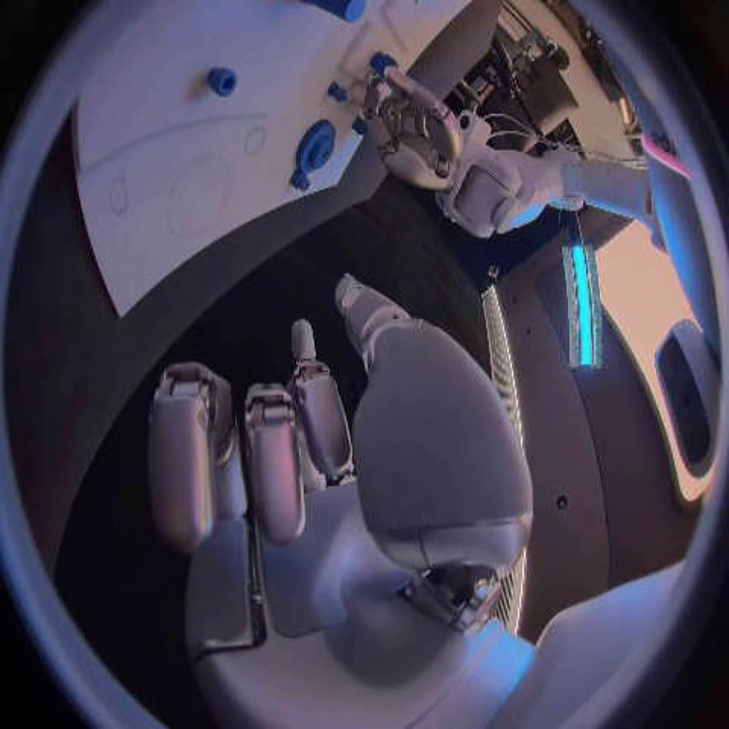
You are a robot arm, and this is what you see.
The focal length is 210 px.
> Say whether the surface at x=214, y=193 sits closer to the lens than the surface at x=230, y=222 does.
Yep
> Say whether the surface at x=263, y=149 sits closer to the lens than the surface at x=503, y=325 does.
Yep
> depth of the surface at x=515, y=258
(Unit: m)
2.13 m
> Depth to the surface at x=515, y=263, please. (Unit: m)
2.15 m
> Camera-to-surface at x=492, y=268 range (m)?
2.29 m
